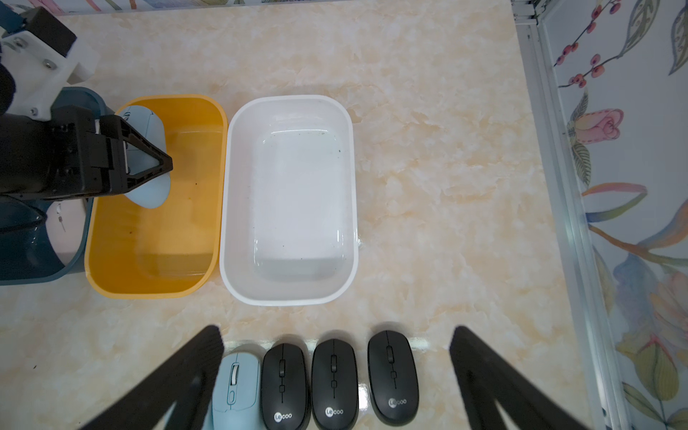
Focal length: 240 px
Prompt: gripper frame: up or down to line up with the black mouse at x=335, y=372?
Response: Move the gripper down.

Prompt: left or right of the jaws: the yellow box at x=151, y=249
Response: Left, judging by the image.

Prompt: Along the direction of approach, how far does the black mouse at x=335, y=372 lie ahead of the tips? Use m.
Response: Still 0.114 m.

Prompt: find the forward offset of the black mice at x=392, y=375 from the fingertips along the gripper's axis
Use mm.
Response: Roughly 110 mm.

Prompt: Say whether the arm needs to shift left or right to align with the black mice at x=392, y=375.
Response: Looks like right.

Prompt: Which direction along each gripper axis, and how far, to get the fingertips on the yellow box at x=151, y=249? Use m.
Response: Shift 0.270 m to the left, 0.120 m down and 0.221 m forward.

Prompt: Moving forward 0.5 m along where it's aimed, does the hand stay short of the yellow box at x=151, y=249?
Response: no

